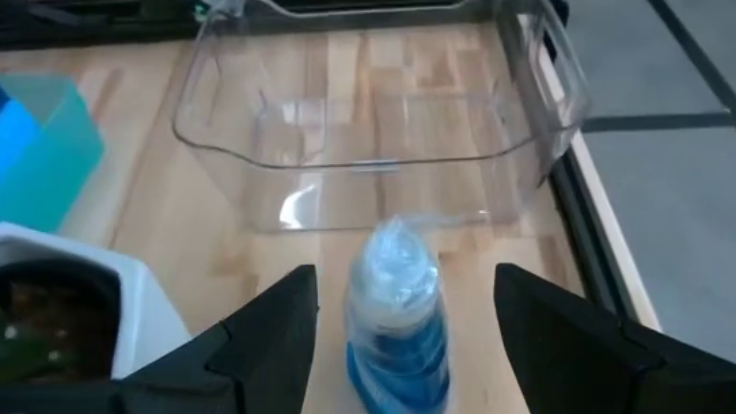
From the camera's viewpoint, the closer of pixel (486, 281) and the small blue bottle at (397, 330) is the small blue bottle at (397, 330).
